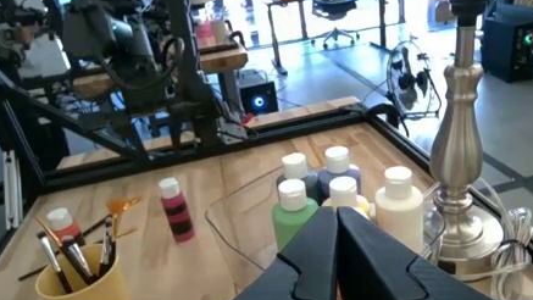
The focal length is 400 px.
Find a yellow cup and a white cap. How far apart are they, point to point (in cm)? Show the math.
Yellow cup: at (105, 294), depth ≈ 40.9 cm
White cap: at (292, 193), depth ≈ 39.2 cm
Offset across the image ≈ 22.1 cm
Depth offset = 40.9 − 39.2 = 1.7 cm
Distance = √(offset across the image² + depth offset²) = √(22.1² + 1.7²) = 22.2 cm
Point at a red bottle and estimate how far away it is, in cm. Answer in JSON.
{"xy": [173, 198], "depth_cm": 58.4}
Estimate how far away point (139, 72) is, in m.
0.533
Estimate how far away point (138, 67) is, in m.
0.537
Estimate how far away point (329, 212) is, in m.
0.101
